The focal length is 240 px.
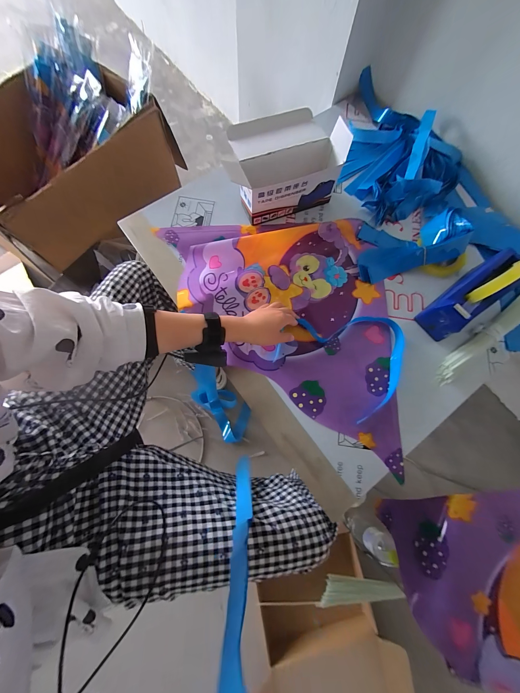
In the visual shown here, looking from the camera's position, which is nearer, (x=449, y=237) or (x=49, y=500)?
(x=49, y=500)

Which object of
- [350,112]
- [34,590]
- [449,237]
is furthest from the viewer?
[350,112]

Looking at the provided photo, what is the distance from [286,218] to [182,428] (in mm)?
785

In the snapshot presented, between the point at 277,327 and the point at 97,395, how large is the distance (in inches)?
13.92

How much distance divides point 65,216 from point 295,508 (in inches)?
42.64

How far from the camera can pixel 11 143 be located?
2.914 ft

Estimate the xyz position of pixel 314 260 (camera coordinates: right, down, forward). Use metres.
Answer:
(0.128, -0.203, 0.576)

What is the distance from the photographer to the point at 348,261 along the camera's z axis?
592 mm

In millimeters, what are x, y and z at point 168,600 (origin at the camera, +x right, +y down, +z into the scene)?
(-136, 376, 362)

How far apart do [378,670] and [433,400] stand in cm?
123.0

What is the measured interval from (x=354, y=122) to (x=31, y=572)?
3.661 feet

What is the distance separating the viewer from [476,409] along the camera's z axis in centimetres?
93.0

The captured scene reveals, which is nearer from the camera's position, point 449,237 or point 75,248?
point 449,237

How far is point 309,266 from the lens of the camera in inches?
22.71

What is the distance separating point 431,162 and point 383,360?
54.4cm

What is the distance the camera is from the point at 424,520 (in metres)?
0.527

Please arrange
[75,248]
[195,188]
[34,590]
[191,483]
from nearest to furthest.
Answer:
1. [34,590]
2. [191,483]
3. [195,188]
4. [75,248]

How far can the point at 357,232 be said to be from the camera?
0.596 meters

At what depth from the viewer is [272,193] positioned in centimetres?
52.3

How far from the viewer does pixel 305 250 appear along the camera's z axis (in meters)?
0.575

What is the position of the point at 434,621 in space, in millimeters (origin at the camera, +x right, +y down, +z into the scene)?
(316, 500, 445)

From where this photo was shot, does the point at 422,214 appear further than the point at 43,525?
Yes

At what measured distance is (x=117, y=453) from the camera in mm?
406
